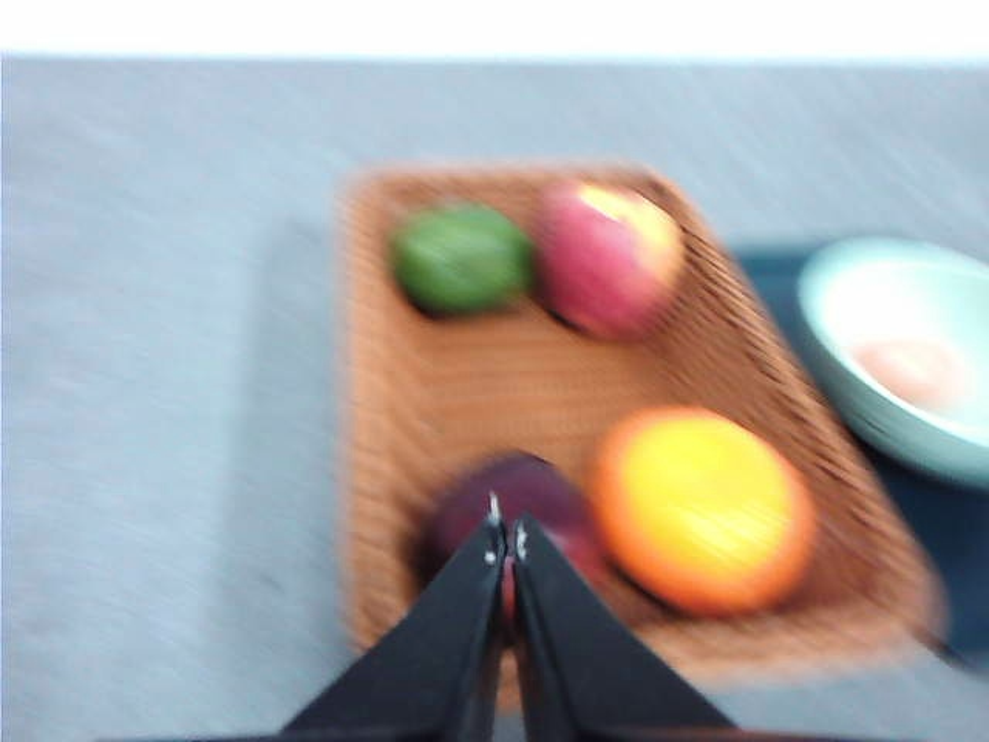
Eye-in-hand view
- pos of the red apple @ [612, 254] relative to cam, x right, y up, z backward, in cm
= [4.9, 5.8, -35.1]
